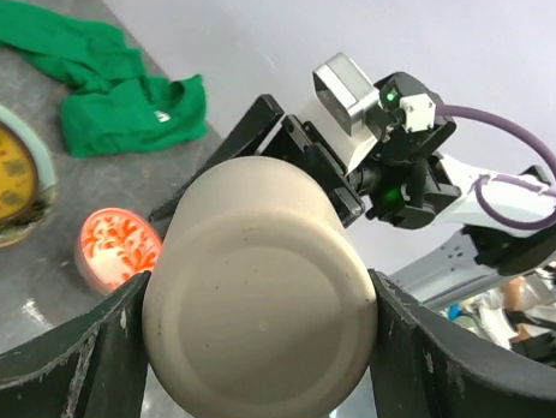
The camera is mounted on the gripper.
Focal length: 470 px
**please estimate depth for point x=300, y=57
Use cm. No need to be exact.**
91 cm

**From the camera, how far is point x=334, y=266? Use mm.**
116 mm

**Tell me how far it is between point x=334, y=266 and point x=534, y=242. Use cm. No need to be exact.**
55 cm

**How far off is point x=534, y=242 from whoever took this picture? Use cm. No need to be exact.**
57 cm

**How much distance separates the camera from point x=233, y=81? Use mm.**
958 mm

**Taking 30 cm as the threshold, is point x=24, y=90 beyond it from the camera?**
Yep

